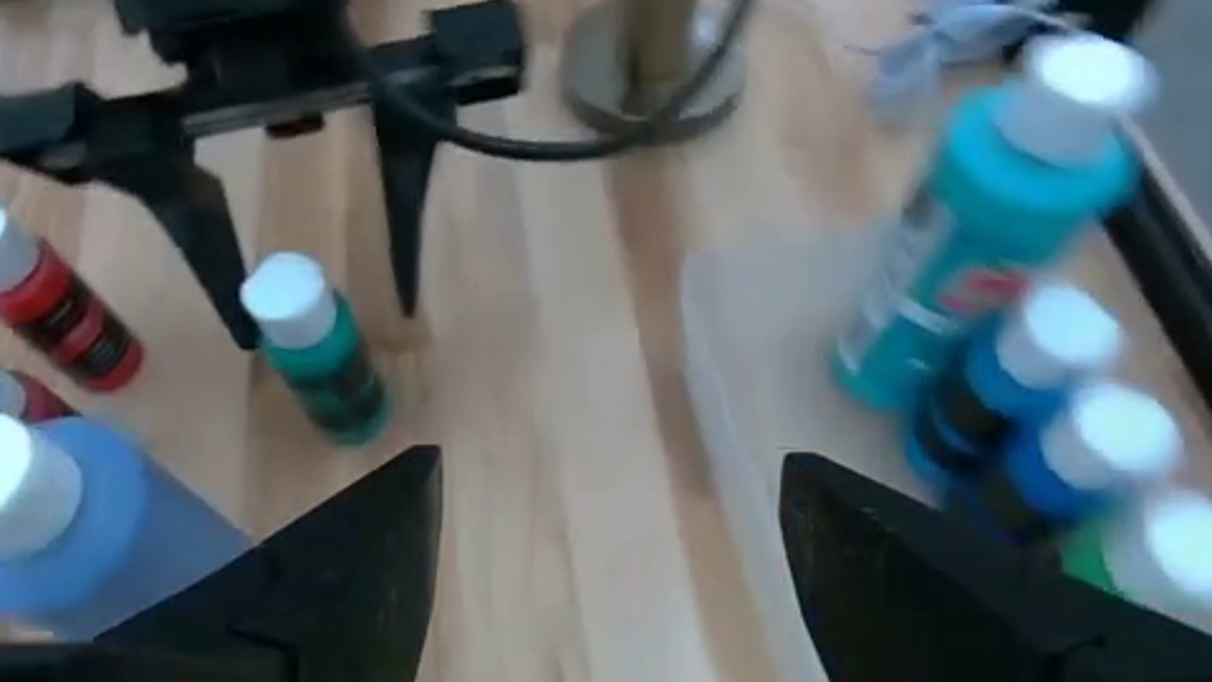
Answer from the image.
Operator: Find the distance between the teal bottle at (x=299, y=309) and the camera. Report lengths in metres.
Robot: around 0.266 metres
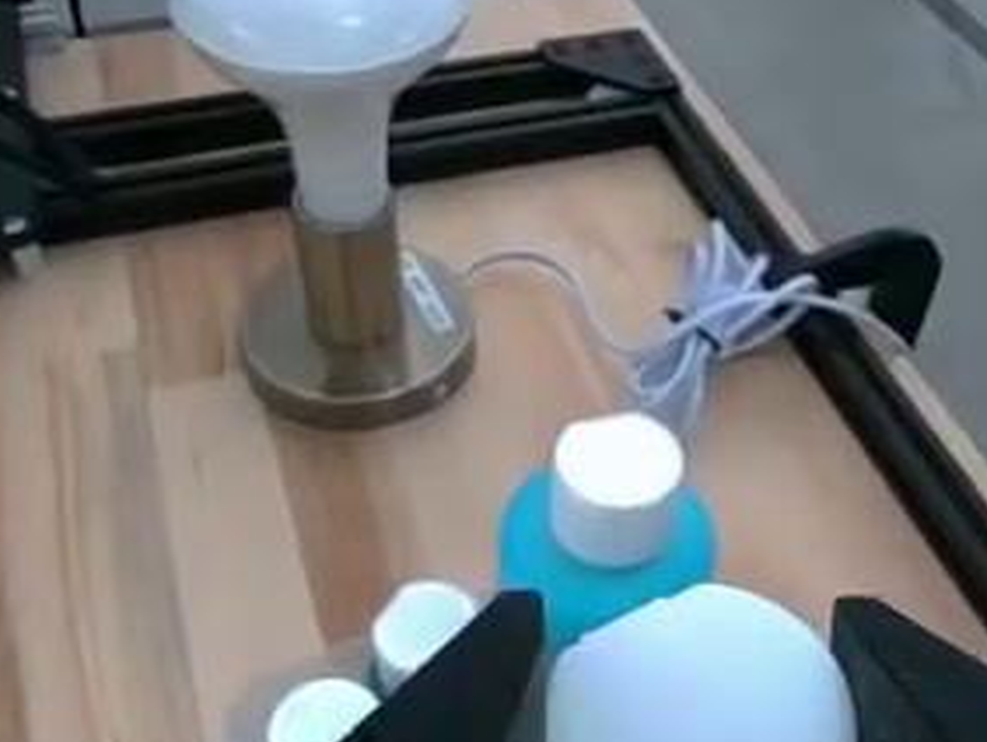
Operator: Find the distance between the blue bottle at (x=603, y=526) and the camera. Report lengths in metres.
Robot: around 0.239 metres
